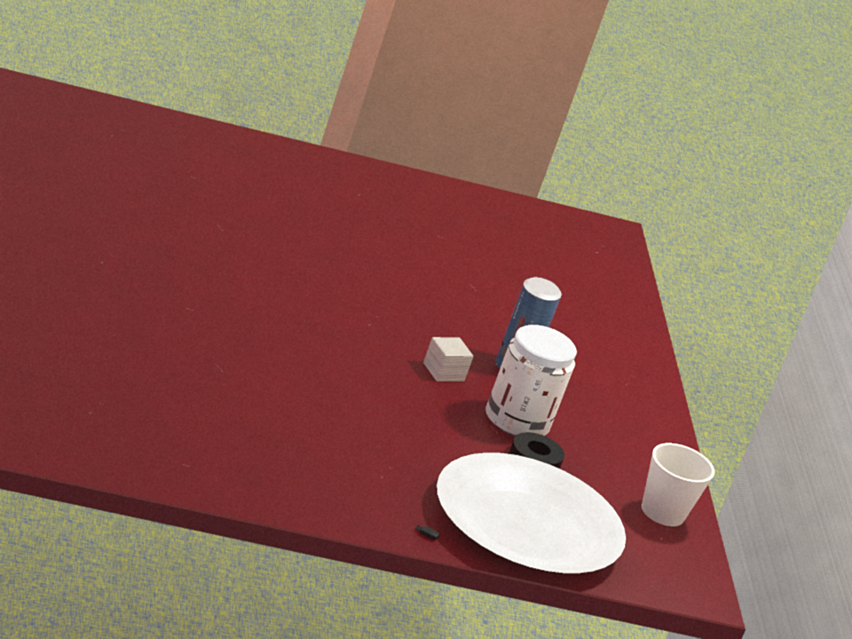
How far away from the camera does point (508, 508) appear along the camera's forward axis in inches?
139.91

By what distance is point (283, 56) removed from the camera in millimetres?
6467

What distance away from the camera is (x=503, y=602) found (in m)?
4.85

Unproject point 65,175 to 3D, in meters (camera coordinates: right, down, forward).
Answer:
(-0.503, -0.201, 3.956)

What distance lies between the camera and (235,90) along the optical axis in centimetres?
623.9

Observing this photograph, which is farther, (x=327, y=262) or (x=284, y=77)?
(x=284, y=77)

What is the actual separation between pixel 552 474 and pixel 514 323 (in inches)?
10.86

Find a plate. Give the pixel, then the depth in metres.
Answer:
(531, 512), 3.562 metres

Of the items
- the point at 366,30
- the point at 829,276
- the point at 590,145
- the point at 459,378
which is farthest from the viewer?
the point at 590,145

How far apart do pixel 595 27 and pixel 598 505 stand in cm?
190.6

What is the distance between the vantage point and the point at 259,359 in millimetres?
3689

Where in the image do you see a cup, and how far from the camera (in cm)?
[674, 483], 359.7 cm

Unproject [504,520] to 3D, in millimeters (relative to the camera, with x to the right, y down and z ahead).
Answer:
(98, 250, 3528)

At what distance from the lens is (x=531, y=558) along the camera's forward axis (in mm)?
3468

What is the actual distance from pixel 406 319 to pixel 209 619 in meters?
0.88

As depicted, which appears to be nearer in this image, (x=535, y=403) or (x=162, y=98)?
(x=535, y=403)

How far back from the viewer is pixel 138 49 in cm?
627.2

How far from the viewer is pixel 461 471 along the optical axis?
356.7 centimetres

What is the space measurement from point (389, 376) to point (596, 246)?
624 millimetres
